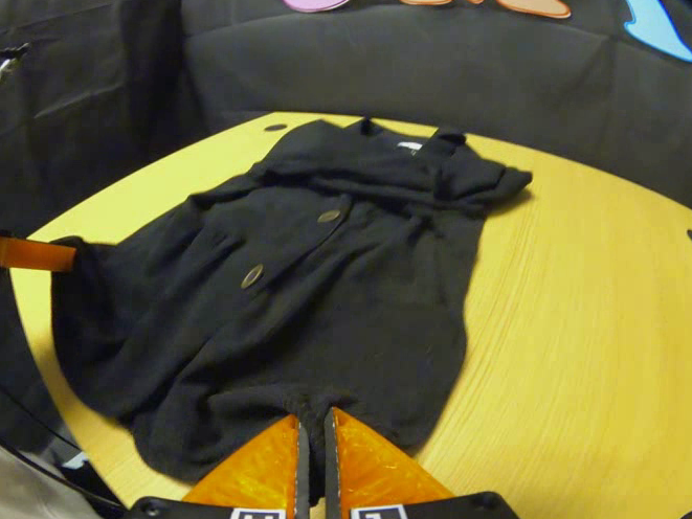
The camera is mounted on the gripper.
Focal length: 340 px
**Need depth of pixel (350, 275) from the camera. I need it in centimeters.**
Seen from the camera, pixel (350, 275) lies at a depth of 32.3 centimeters.

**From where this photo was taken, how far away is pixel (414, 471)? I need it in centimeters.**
Relative to the camera, pixel (414, 471) sits at a depth of 8.5 centimeters.

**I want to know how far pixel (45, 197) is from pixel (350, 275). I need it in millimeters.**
The estimated distance from pixel (350, 275) to pixel (45, 197) is 942 millimeters.

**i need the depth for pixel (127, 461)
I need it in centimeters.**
Relative to the camera, pixel (127, 461) sits at a depth of 17.9 centimeters.

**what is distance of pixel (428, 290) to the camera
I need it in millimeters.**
In camera coordinates, pixel (428, 290) has a depth of 310 millimeters.

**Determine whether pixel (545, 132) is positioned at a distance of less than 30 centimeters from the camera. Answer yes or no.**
no

